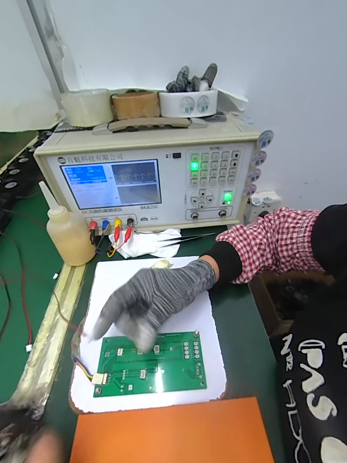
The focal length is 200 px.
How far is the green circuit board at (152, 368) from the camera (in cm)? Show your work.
Endpoints: (97, 367), (203, 359)
Actual span ≈ 13.8 cm
Apparent span = √((203 - 97)² + (367 - 359)²) = 106 px
Depth = focal length · actual span / apparent span = 200 · 13.8 / 106 = 26.0 cm
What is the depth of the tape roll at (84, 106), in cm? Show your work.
Endpoints: (62, 105), (111, 106)
Actual span ≈ 9.0 cm
Apparent span = √((111 - 62)² + (106 - 105)²) = 49 px
Depth = focal length · actual span / apparent span = 200 · 9.0 / 49 = 36.7 cm
